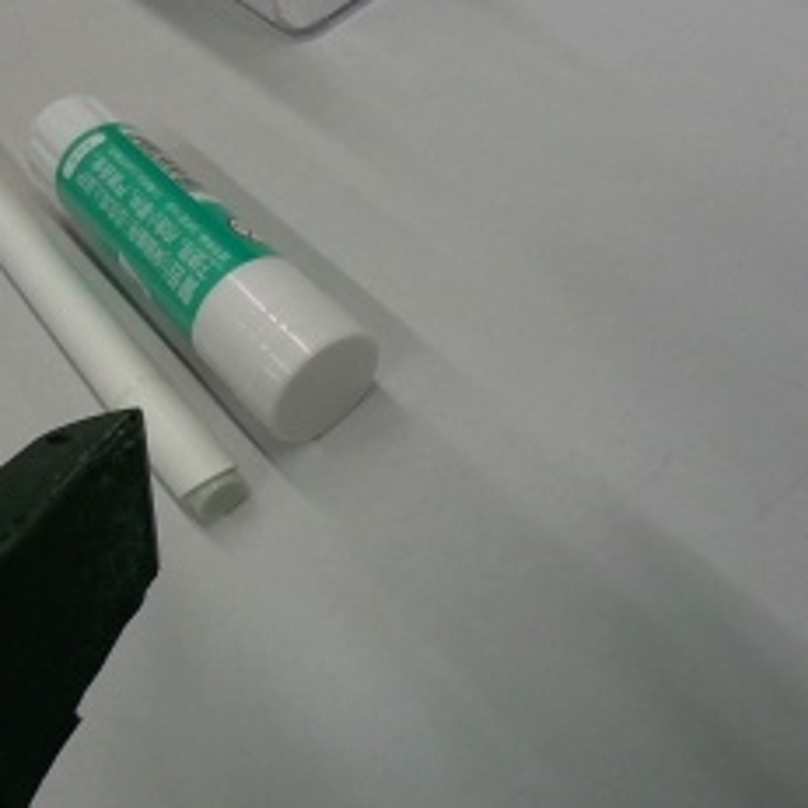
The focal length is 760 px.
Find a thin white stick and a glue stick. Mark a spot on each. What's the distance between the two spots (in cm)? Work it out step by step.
Thin white stick: at (190, 463), depth ~ 14.0 cm
Glue stick: at (222, 292), depth ~ 14.0 cm
Gap in the image plane ~ 3.2 cm
Depth gap = 14.0 - 14.0 = 0.0 cm
Distance = sqrt(gap in the image plane**2 + depth gap**2) = sqrt(3.2**2 + 0.0**2) = 3.2 cm
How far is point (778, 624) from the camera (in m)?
0.13
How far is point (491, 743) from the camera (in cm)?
12.2
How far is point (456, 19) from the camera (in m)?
0.21
